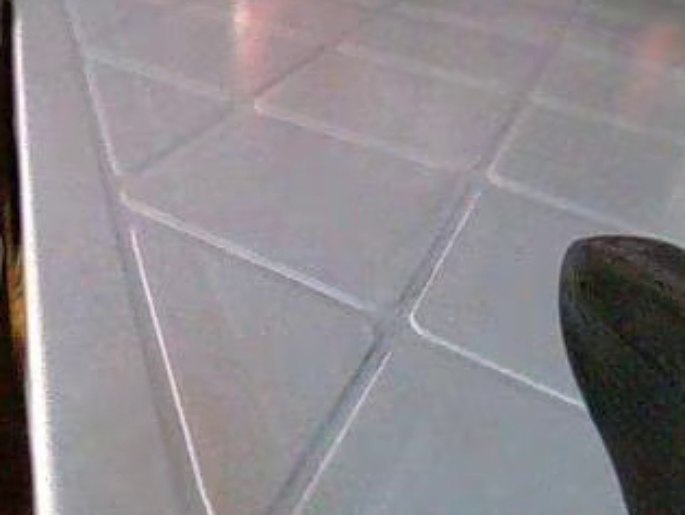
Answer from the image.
> What's the z-distance of the point at (57, 466) from the camera? Reply in plain English.
Seen from the camera, the point at (57, 466) lies at a depth of 18.3 cm.
> What's the z-distance of the point at (168, 422) from the camera? Reply in plain English.
Seen from the camera, the point at (168, 422) lies at a depth of 20.0 cm.
> What's the z-distance of the point at (462, 485) from the camera? Reply in plain English.
Seen from the camera, the point at (462, 485) lies at a depth of 19.6 cm.
